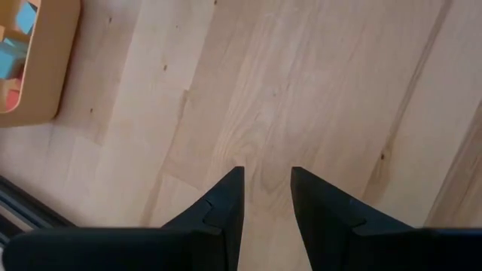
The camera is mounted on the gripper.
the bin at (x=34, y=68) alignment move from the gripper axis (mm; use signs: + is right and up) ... (-241, 37)
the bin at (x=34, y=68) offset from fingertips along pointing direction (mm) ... 179
